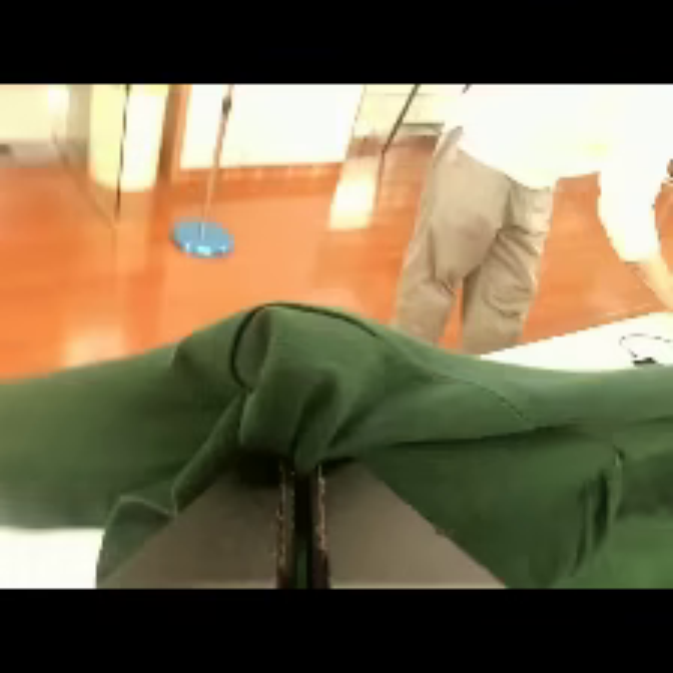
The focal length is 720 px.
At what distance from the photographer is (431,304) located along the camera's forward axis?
68.80 inches

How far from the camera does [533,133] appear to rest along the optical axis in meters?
1.428

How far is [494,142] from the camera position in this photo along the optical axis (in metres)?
1.463

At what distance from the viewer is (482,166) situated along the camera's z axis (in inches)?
59.16
